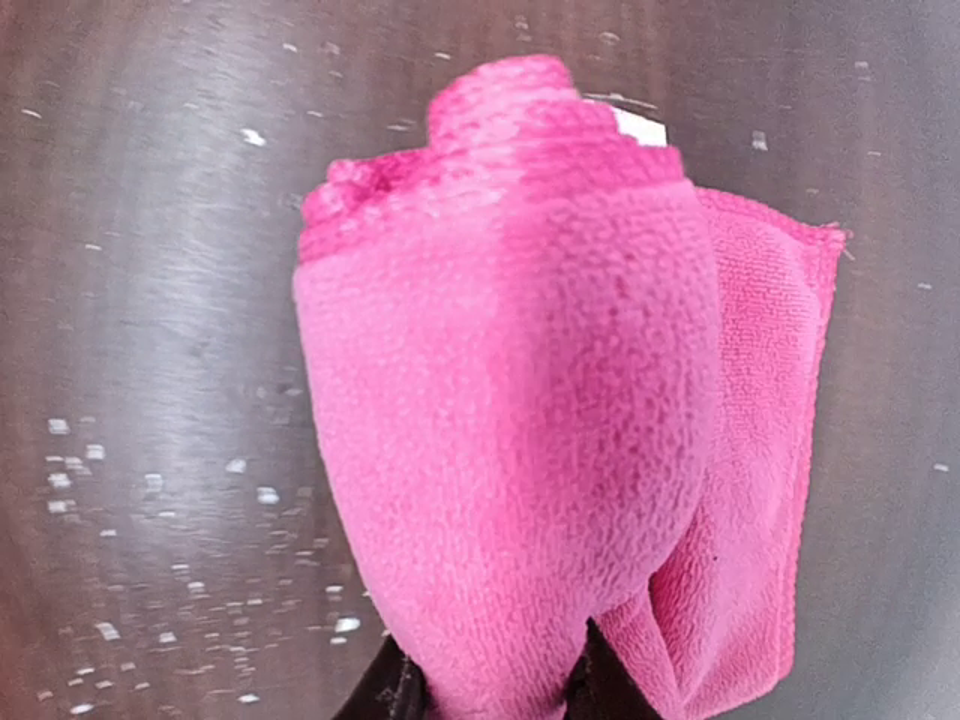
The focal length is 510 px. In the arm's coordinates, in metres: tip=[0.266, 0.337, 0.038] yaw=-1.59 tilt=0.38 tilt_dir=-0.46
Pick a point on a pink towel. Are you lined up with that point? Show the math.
Pink towel: pixel (564, 341)
Spot straight below the gripper: (495, 629)
Gap right in the image ≈ 0.003 m
Gap up in the image ≈ 0.059 m
Image right, in the arm's axes = (cos(yaw), sin(yaw)) = (cos(-1.59), sin(-1.59)) = (-0.019, -1.000)
Image up, in the arm's axes = (-sin(yaw), cos(yaw)) = (1.000, -0.019)
Move = gap right * image right + gap up * image up = 0.003 * (-0.019, -1.000) + 0.059 * (1.000, -0.019) = (0.059, -0.004) m
New position = tip + move = (0.266, 0.337) + (0.059, -0.004) = (0.325, 0.333) m
Distance to move = sqrt(0.059^2 + (-0.004)^2) = 0.059 m
Lined up (within 0.02 m)? 0.059 >= 0.02, so no
